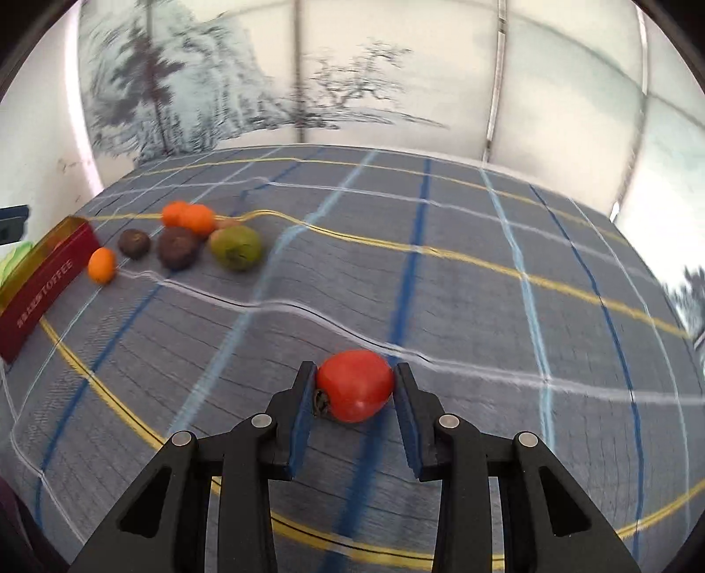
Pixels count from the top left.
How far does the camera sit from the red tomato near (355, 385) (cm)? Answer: 10.3 cm
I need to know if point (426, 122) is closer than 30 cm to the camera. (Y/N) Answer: N
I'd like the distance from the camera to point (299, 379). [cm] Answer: 10.2 cm
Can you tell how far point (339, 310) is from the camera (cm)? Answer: 18.2 cm
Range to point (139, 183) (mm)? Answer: 454 mm
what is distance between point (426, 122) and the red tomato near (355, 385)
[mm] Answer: 673 mm
